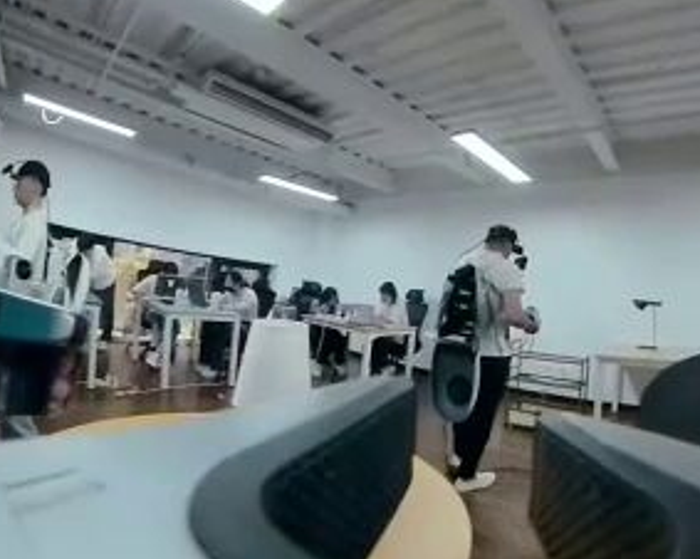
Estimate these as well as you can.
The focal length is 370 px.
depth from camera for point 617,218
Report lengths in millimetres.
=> 3070 mm
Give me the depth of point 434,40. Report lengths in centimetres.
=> 244.3 cm
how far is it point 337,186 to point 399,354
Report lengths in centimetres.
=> 260.4 cm
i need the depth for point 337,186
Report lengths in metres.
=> 5.426 m
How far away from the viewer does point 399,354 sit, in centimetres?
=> 414.6 cm
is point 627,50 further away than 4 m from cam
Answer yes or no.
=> no
